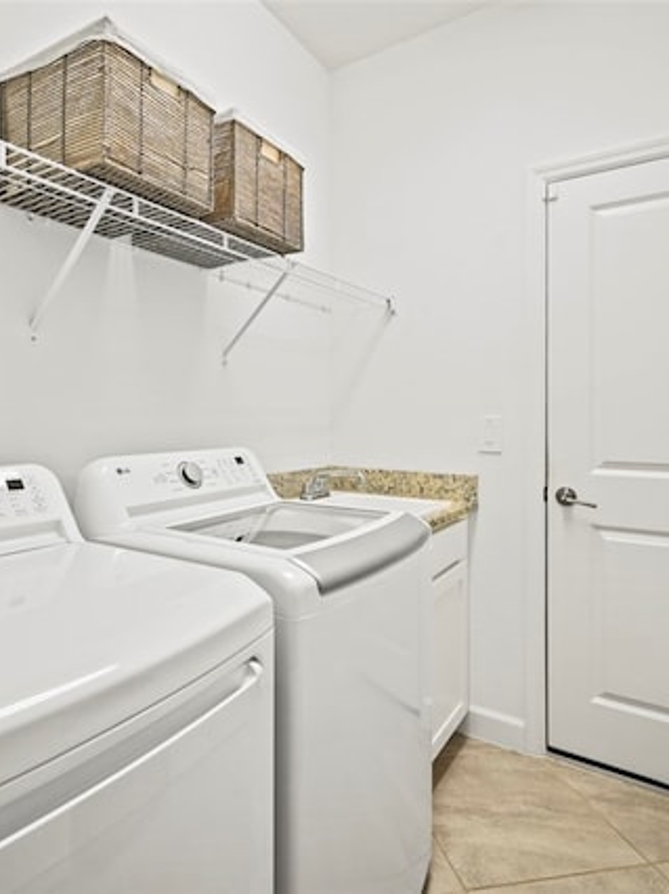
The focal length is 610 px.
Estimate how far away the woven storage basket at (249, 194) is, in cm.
168.7
